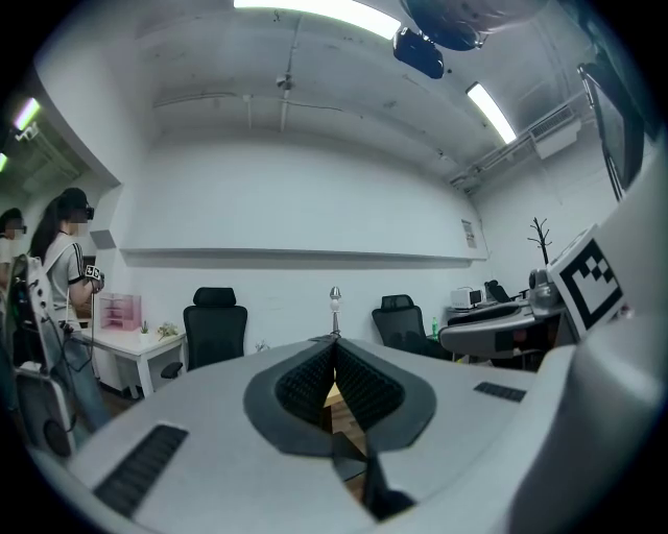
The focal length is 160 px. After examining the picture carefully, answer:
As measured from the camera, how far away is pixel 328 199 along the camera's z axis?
156.0 cm

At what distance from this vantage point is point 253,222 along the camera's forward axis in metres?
1.259

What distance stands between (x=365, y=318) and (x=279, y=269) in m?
0.991

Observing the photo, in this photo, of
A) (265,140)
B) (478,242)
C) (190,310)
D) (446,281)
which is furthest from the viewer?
(478,242)

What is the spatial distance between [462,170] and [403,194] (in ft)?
5.452

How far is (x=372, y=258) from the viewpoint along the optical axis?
5.713 feet

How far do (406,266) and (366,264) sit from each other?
0.586 metres

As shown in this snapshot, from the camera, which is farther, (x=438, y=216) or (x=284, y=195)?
(x=438, y=216)

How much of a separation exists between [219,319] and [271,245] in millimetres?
740

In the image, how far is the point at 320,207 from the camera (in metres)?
1.511

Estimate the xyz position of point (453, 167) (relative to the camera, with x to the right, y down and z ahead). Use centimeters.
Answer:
(225.5, -184.0, 227.2)

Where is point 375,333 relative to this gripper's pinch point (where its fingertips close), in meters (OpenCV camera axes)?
(0.428, 0.677, 1.454)

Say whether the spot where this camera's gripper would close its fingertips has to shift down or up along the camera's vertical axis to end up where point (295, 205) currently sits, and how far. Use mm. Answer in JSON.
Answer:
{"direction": "up", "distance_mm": 613}

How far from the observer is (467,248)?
2.329 m

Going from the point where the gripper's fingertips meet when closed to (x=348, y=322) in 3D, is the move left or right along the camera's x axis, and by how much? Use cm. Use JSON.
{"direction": "right", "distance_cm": 13.0}

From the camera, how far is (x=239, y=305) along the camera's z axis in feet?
3.973

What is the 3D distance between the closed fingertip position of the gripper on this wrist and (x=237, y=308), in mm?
1354

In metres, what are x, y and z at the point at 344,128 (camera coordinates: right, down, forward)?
(0.144, -1.796, 1.698)

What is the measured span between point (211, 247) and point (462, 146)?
3841 mm

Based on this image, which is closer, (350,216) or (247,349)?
(247,349)

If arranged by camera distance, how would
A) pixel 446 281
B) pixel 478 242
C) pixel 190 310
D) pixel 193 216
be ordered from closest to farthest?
pixel 190 310 → pixel 193 216 → pixel 446 281 → pixel 478 242

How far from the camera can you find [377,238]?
1.653 m

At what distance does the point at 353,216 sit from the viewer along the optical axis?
63.52 inches

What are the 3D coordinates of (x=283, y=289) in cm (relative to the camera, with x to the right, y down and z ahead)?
(-45.3, 22.3, 136.5)

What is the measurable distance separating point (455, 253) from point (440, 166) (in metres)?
1.656

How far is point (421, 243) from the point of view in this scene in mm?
1883
